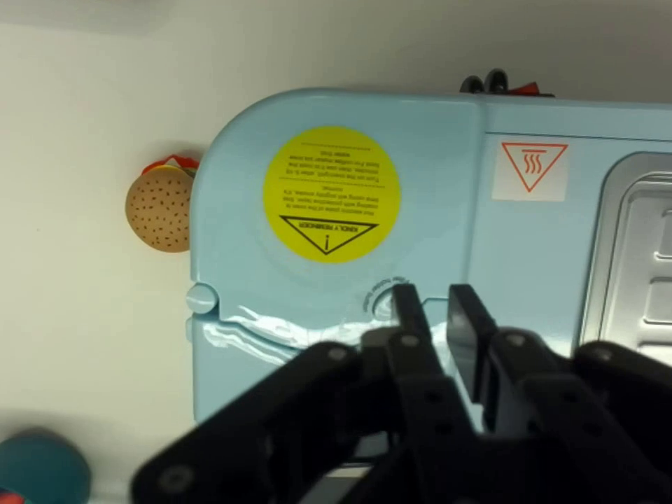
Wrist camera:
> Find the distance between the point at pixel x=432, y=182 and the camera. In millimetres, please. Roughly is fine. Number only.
240
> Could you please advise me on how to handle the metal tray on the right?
Make sure it has cooled before touching it, then hold it by its edges.
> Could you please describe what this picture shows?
A black gripper reaches over a light blue appliance with a yellow round sticker and a metal tray, on a white surface with a toy burger beside it.
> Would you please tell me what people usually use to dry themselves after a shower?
A towel
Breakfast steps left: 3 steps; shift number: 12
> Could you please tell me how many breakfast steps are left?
There are 3 breakfast steps left.
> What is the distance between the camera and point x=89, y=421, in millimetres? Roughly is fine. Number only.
512
